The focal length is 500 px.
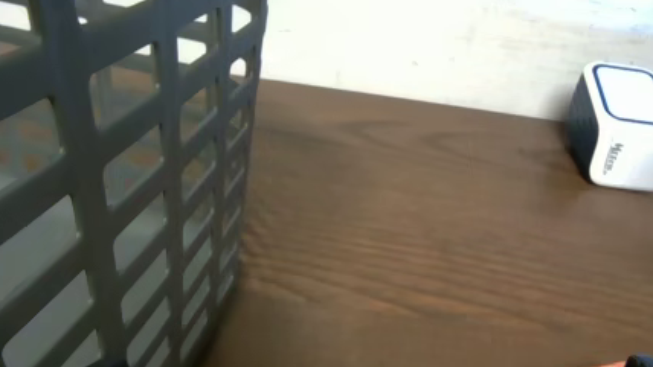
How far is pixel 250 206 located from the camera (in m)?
0.403

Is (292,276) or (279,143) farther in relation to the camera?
(279,143)

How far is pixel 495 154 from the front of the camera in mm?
505

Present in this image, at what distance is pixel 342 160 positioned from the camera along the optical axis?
46.9cm

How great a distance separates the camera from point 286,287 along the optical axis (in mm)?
330

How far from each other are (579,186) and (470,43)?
0.678ft

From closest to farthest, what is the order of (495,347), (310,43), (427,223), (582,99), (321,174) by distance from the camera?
(495,347) < (427,223) < (321,174) < (582,99) < (310,43)

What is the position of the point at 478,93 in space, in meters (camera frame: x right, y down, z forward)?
(0.184, -0.109, 0.591)

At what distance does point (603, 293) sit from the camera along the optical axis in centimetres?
34.1

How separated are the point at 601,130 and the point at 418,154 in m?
0.173

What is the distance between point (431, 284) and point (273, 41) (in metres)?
0.372

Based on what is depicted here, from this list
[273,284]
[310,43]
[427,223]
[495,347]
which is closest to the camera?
[495,347]

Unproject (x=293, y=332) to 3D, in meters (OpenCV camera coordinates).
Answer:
(-0.019, 0.091, 0.299)

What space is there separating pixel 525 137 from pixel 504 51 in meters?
0.104

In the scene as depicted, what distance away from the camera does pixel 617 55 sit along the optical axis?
1.790 feet

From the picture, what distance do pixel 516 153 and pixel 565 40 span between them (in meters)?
0.151

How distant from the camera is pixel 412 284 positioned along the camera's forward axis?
1.113ft

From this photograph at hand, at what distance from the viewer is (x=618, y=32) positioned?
0.533m

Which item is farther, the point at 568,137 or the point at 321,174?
the point at 568,137

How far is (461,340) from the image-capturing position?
0.984 ft

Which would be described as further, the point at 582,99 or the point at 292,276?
the point at 582,99

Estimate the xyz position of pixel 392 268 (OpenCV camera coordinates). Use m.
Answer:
(0.048, 0.061, 0.350)

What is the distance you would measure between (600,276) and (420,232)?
0.465 feet
